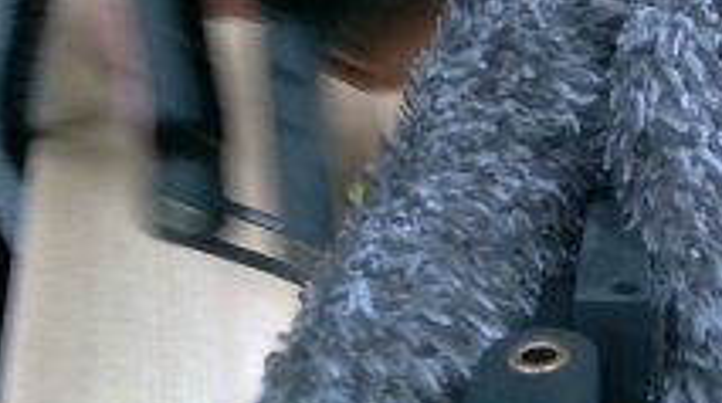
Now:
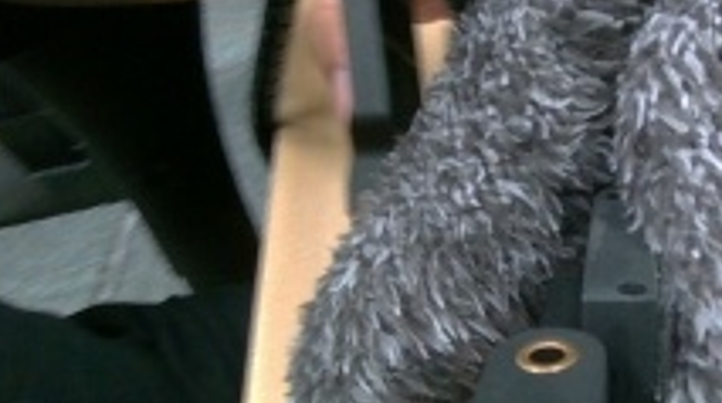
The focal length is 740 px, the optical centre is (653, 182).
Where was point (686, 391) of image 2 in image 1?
moved
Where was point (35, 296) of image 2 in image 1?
out of view
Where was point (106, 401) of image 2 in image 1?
out of view
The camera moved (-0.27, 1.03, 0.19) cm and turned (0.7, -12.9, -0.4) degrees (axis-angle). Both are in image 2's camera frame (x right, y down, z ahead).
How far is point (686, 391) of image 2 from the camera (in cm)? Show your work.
In image 1: it moved, so can't triangulate
Depth ≈ 7.2 cm
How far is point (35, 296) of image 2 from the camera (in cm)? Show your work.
In image 1: out of view, so can't triangulate
Depth ≈ 105.1 cm
